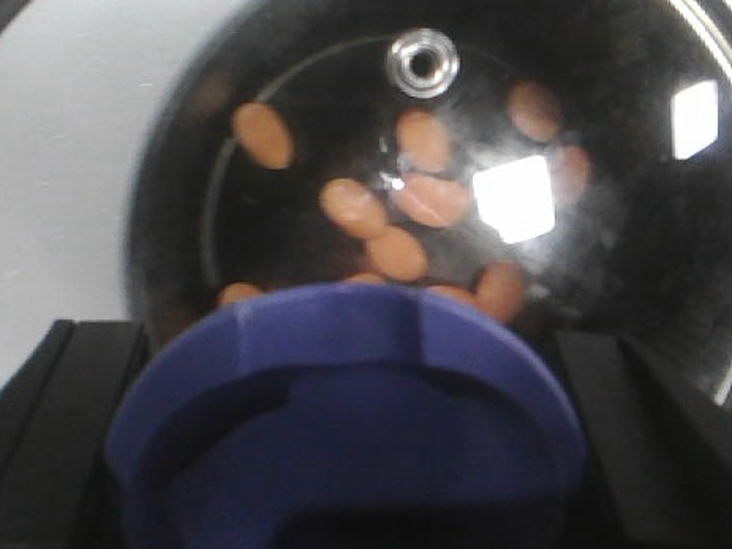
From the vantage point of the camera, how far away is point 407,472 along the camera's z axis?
0.304 feet

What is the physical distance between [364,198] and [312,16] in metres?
0.067

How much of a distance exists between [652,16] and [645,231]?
9.3 cm

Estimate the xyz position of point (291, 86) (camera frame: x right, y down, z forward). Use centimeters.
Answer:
(-2.6, -6.6, 26.6)

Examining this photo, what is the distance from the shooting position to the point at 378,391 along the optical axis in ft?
0.295

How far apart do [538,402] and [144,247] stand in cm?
18.9

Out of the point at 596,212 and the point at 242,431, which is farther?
the point at 596,212

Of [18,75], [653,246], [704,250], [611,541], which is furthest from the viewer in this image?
[18,75]

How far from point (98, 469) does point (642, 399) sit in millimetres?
63

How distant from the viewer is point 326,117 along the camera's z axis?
272mm

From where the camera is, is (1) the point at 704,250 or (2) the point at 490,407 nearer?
(2) the point at 490,407

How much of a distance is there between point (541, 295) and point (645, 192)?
0.170 feet

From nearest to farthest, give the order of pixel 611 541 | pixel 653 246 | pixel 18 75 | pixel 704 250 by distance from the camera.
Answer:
pixel 611 541 < pixel 704 250 < pixel 653 246 < pixel 18 75

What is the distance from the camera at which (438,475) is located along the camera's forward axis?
0.093m

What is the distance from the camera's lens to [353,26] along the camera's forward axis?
260 millimetres

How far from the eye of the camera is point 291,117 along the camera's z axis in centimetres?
26.9

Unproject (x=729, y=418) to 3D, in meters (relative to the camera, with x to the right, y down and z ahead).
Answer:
(0.039, 0.015, 0.087)

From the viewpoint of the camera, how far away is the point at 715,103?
7.57 inches

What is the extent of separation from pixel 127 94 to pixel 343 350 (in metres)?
0.230

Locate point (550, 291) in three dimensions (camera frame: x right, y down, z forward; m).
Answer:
(0.066, 0.006, 0.280)

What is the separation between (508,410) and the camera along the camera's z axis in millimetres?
91

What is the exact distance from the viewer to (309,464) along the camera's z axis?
92 millimetres

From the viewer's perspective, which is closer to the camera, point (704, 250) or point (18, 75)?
point (704, 250)
